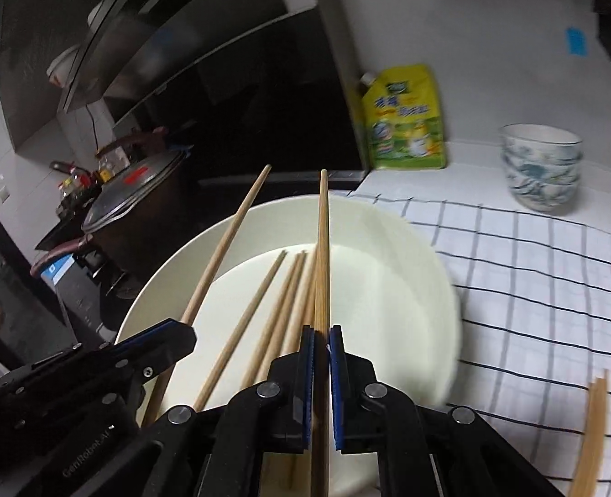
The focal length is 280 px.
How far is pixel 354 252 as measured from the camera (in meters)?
0.285

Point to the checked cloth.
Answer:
(546, 302)

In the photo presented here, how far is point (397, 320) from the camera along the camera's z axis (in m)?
0.214

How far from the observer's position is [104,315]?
41.3cm

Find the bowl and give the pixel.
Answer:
[437, 279]

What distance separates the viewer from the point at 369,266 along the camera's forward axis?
26.7 cm

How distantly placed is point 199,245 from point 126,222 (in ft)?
0.342

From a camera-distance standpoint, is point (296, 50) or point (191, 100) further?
point (191, 100)

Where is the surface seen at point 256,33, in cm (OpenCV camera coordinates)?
(-8.5, -35.3, 35.5)

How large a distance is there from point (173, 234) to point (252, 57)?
321mm

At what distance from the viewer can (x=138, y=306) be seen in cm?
25.2

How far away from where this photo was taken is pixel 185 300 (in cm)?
30.4

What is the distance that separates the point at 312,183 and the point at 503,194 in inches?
12.92

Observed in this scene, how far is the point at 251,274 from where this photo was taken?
0.314 meters

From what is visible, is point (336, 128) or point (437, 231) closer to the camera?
point (437, 231)

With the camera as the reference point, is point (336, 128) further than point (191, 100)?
No

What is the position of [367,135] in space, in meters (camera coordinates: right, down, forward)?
(0.104, -0.196, 0.448)

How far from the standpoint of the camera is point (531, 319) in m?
0.187

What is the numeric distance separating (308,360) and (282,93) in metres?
0.450
